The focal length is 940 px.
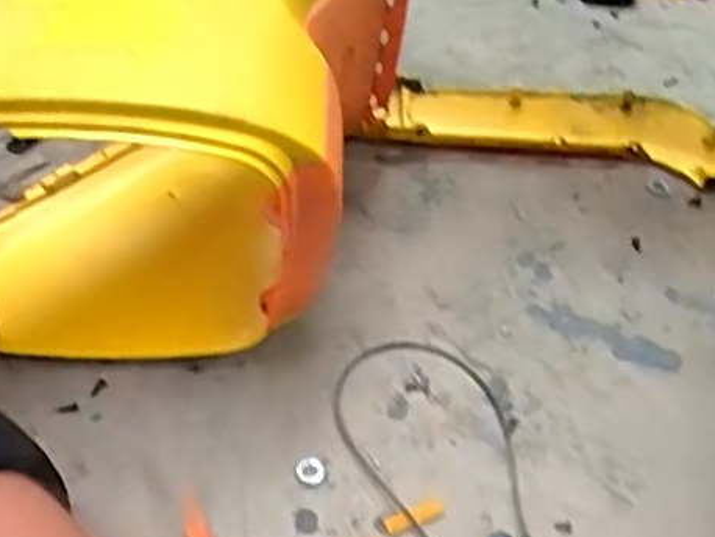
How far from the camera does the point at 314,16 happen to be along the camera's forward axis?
31.59 inches

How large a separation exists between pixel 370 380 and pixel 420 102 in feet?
1.263

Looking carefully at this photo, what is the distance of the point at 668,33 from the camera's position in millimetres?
1250

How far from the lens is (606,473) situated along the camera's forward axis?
769 millimetres

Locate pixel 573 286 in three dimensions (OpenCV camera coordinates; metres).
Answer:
(0.209, 0.017, 0.910)

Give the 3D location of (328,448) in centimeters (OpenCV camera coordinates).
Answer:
(-2.3, 14.4, 76.1)

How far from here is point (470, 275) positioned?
906 millimetres

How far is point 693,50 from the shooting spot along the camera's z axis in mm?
1226

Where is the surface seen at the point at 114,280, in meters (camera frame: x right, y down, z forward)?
(-0.211, 0.010, 0.816)

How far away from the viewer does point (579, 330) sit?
0.877 m

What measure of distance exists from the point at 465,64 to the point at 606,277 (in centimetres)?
35.5

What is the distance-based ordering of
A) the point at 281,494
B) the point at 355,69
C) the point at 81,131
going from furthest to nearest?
the point at 355,69, the point at 281,494, the point at 81,131

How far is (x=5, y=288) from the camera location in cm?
78.4

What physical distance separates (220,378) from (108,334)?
10.1cm

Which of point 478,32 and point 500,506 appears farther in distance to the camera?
point 478,32

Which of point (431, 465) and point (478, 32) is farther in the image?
point (478, 32)

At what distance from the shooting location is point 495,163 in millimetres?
1034

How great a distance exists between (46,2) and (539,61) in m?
0.712

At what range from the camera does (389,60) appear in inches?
36.93

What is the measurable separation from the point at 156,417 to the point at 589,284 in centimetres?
42.8

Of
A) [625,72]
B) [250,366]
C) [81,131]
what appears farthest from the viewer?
[625,72]

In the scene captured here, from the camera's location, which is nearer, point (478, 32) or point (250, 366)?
point (250, 366)

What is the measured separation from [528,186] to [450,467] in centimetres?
36.0
